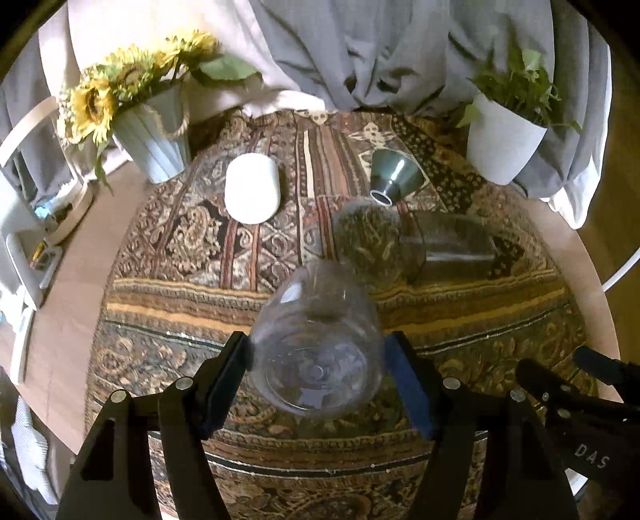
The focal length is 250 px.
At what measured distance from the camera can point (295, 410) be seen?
9.3 cm

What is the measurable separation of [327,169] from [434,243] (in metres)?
0.218

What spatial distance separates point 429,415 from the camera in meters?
0.061

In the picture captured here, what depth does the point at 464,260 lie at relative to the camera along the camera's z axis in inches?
7.97

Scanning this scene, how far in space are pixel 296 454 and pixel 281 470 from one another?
20 millimetres

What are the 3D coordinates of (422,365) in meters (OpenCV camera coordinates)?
(0.039, 0.035, 0.082)

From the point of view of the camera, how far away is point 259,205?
261 mm

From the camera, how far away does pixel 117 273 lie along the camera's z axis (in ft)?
0.850

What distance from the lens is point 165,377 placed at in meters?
0.191

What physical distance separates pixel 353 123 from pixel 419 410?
49.4cm

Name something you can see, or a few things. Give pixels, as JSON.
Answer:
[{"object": "clear cup", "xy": [316, 340]}]

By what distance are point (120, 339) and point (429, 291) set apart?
1.150 feet

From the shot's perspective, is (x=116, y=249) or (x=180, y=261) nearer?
(x=180, y=261)

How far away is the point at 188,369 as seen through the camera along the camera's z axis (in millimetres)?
197

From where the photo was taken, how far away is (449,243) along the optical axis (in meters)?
0.205

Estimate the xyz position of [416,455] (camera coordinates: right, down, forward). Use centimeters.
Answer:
(8.3, 15.6, 15.1)

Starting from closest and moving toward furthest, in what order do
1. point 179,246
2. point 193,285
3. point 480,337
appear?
point 480,337
point 193,285
point 179,246

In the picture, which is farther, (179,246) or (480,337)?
(179,246)
